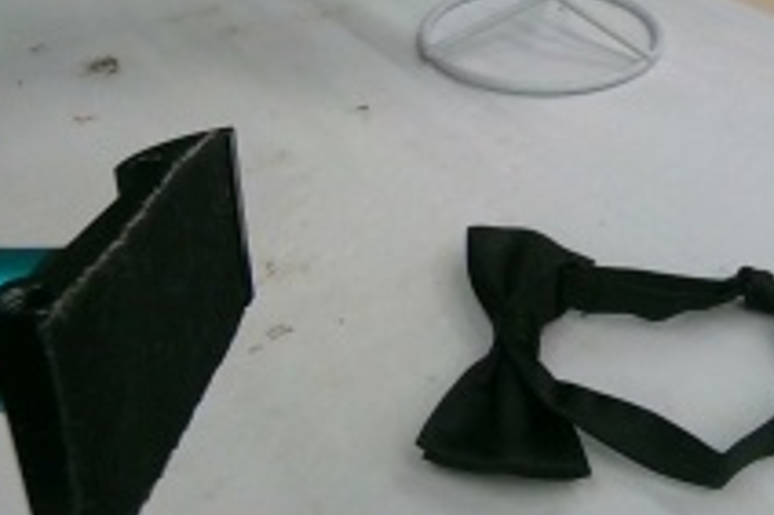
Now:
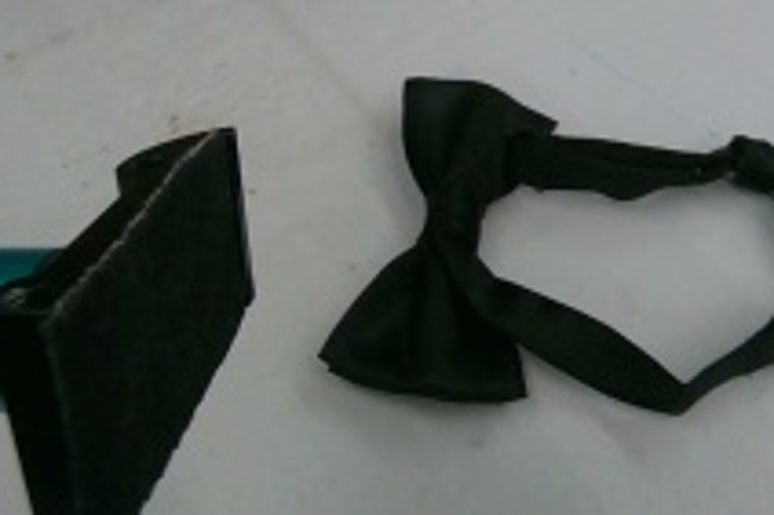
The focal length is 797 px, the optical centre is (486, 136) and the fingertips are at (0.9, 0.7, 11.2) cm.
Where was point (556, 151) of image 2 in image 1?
[599, 278]
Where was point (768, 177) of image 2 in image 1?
[772, 299]
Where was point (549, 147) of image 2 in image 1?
[593, 275]
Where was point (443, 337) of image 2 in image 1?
[517, 425]
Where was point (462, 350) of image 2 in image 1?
[534, 435]
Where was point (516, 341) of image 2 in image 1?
[578, 427]
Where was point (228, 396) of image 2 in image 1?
[335, 482]
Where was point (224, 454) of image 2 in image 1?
out of view
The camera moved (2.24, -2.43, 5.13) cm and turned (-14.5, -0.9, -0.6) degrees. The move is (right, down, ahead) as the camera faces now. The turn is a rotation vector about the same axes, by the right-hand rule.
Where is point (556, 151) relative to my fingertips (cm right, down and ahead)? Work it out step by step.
Match in image 1: (599, 278)
Lens distortion: small
With the camera's turn undone = (599, 278) rotated by (14.5, 0.9, 0.6) degrees = (610, 76)
Shift in y = 76 - 151 = -75 px
Pixels from centre = 76 - 136 = -60 px
Depth = (focal length * move down - pixels from centre * move ahead) / shift = (797 * (-2.43) - (-60) * 5.13) / (-75) = (-1936.71 - (-307.8)) / (-75) = -1628.91 / (-75) = 21.7 cm
Right of the camera = (x - centre x) * depth / focal length = (556 - 486) * 21.7 / 797 = 1.9 cm
Down from the camera = (y - centre y) * depth / focal length = (151 - 136) * 21.7 / 797 = 0.4 cm
From the fingertips = (right, down, depth) - fingertips = (1.9, 0.4, 21.7) - (0.9, 0.7, 11.2) = (1.0, -0.3, 10.5) cm
Between the fingers? no
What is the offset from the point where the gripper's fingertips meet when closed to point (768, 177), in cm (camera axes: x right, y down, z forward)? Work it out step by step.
Match in image 1: (772, 299)
Lens distortion: small
With the camera's turn undone = (772, 299) rotated by (14.5, 0.9, 0.6) degrees = (780, 98)
Shift in y = 98 - 177 = -79 px
Pixels from centre = 98 - 136 = -38 px
Depth = (focal length * move down - pixels from centre * move ahead) / shift = (797 * (-2.43) - (-38) * 5.13) / (-79) = (-1936.71 - (-194.94)) / (-79) = -1741.77 / (-79) = 22.0 cm
Right of the camera = (x - centre x) * depth / focal length = (768 - 486) * 22.0 / 797 = 7.8 cm
Down from the camera = (y - centre y) * depth / focal length = (177 - 136) * 22.0 / 797 = 1.1 cm
From the fingertips = (right, down, depth) - fingertips = (7.8, 1.1, 22.0) - (0.9, 0.7, 11.2) = (6.9, 0.4, 10.8) cm
Between the fingers? no
